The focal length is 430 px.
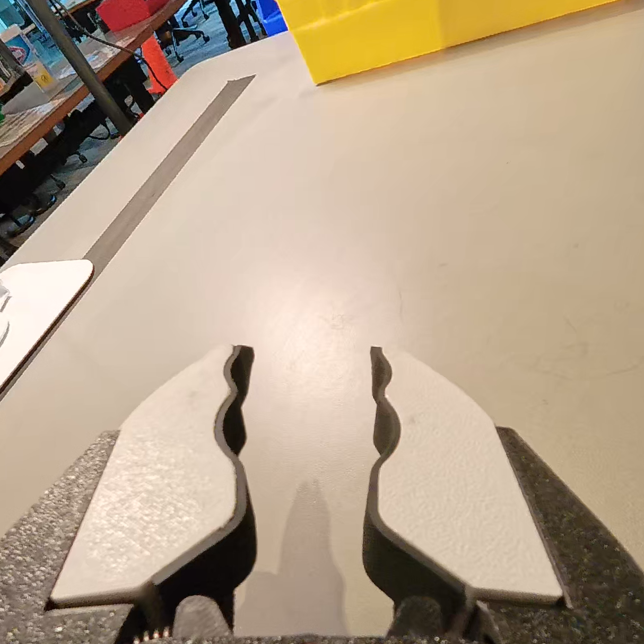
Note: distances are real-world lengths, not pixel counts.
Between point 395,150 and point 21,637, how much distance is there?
345mm

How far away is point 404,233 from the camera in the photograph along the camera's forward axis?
0.270m

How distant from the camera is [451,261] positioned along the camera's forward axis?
0.241 metres

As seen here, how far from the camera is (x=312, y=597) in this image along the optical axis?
146 millimetres

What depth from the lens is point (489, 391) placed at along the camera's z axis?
180 millimetres

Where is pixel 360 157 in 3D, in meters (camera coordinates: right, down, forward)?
(0.030, -0.122, 0.351)

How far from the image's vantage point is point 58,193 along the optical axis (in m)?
3.632

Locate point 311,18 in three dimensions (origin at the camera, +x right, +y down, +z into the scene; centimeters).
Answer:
(-1.0, -26.7, 42.8)

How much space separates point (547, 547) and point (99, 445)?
8.4 centimetres

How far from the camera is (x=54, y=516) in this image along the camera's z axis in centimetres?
6.7

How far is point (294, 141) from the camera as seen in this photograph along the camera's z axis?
0.413m

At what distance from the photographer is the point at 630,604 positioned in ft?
0.185

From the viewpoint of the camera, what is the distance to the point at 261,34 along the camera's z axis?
13.131ft

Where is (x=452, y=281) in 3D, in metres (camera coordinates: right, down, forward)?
(0.068, -0.019, 0.230)
